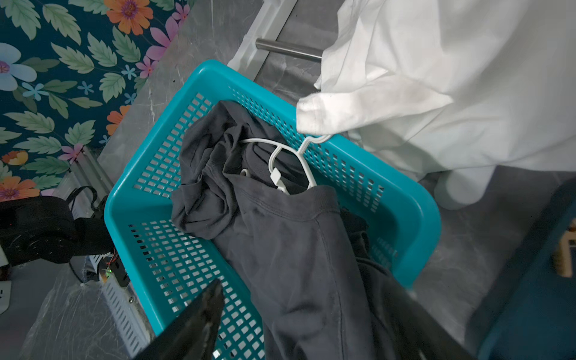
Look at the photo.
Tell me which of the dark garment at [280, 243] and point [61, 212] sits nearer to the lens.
The dark garment at [280, 243].
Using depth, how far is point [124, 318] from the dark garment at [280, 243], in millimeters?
~395 millimeters.
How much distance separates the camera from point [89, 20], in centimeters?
~46.9 centimeters.
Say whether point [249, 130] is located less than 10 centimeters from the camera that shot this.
No.
